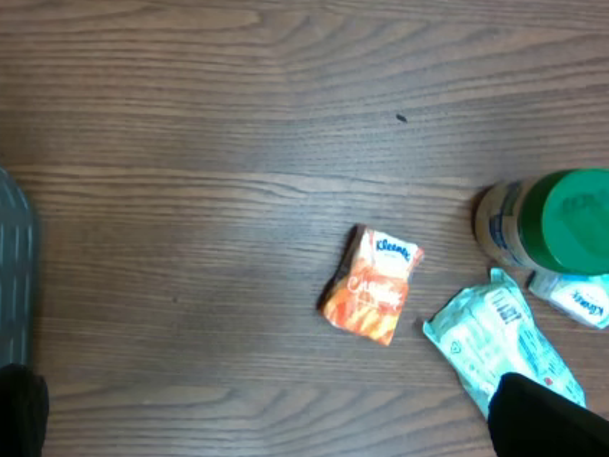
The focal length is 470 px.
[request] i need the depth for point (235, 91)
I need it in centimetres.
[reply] 35.0 centimetres
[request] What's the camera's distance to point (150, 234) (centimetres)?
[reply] 34.3 centimetres
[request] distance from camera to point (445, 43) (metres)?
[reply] 0.370 metres
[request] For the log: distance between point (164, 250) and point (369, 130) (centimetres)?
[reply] 18.0 centimetres
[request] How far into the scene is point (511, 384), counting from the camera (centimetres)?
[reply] 9.2 centimetres
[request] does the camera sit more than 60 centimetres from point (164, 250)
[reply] nope
